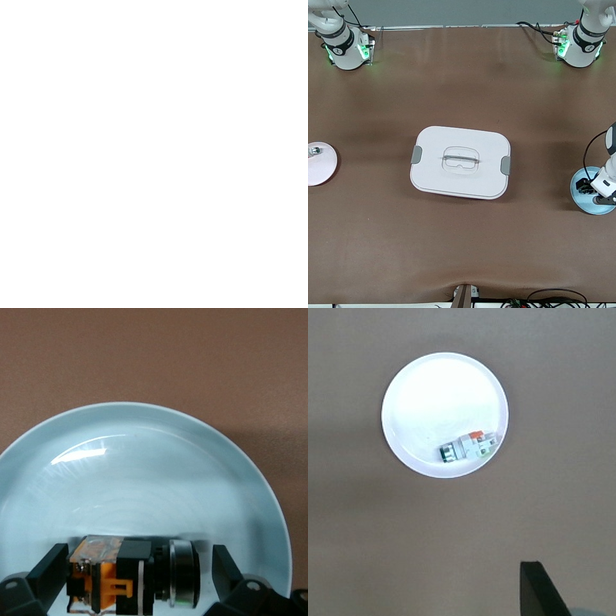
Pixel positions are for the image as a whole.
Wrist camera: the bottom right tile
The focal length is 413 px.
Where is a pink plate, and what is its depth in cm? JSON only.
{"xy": [434, 404], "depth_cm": 61.1}
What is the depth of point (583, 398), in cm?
61.4
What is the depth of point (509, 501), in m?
0.637
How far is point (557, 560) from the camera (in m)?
0.651
